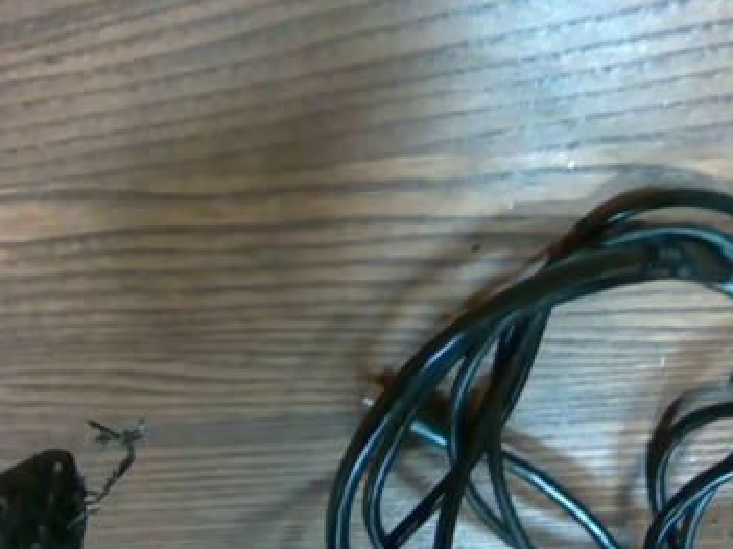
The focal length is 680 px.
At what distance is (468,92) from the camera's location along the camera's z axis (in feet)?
0.57

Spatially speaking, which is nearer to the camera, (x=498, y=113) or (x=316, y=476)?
(x=498, y=113)

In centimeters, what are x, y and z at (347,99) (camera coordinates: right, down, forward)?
(-0.5, -4.6, 17.8)

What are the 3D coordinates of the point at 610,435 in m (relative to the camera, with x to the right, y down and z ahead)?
(0.074, 0.048, 0.201)

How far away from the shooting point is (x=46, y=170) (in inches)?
7.46

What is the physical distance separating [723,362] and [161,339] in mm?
164

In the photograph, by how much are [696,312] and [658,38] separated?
7.7 centimetres

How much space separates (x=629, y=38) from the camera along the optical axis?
167 mm

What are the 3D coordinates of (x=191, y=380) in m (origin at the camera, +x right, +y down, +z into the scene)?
(-0.051, 0.031, 0.205)

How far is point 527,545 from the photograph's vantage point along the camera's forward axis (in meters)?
0.20

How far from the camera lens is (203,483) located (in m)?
0.21

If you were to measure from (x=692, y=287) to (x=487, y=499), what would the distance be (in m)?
0.09

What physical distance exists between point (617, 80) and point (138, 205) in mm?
133

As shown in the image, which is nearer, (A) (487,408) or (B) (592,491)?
(A) (487,408)

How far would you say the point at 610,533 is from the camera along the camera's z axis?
211mm

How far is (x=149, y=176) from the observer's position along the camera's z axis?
18.8cm

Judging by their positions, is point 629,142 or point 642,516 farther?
point 642,516

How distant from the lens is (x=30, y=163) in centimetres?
18.9

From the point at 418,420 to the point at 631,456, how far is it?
6.8 cm

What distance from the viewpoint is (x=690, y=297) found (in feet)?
0.61

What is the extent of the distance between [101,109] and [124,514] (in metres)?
0.12
